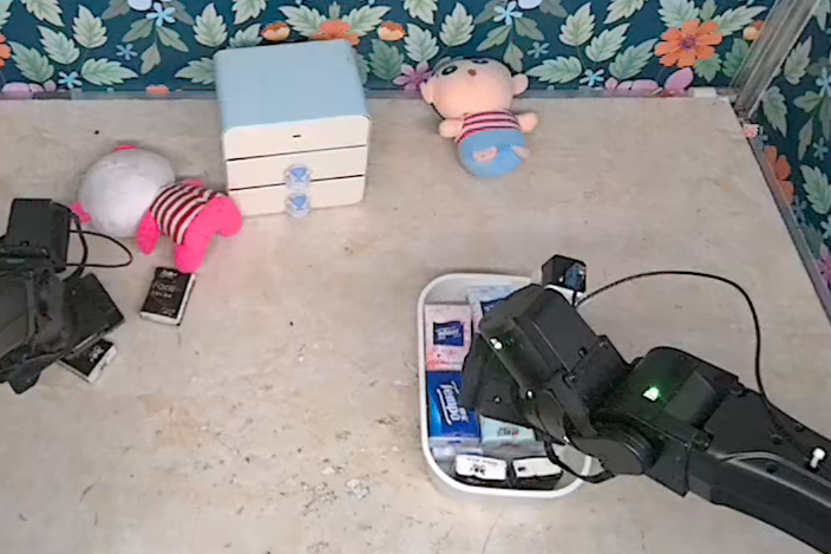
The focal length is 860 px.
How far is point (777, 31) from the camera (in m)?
1.148
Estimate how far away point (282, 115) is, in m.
0.989
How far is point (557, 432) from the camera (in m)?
0.635
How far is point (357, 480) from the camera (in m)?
0.887
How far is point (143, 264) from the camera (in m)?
1.031
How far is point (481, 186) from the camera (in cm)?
112.7
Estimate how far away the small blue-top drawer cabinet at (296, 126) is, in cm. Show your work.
Opposite edges: (287, 41), (304, 211)
Real span ≈ 21.1 cm
Span in the image = √((304 − 287)² + (211 − 41)²) = 171 px
Distance from the camera = focal length × real span ÷ span in the image = 860 × 21.1 ÷ 171 = 106.1 cm
